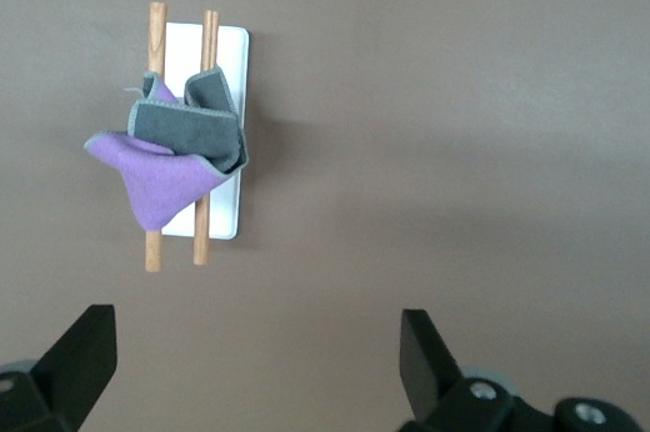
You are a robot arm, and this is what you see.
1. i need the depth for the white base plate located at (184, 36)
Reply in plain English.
Maybe 53.6cm.
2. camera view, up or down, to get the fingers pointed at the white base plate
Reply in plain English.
Up, as the camera sees it.
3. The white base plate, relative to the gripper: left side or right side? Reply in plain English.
Pretty sure it's left.
